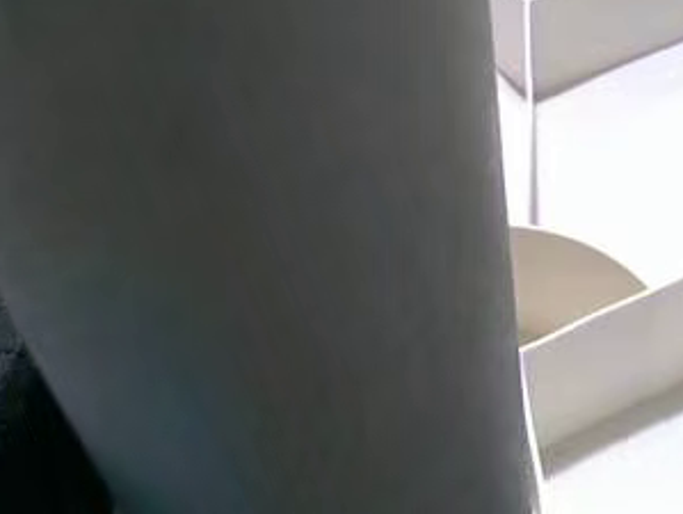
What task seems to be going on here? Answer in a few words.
Unclear from this close-up

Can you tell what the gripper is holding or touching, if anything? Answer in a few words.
Can't tell from this view

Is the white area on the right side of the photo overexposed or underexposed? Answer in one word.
Overexposed

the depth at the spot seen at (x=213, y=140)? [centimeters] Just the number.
5.4

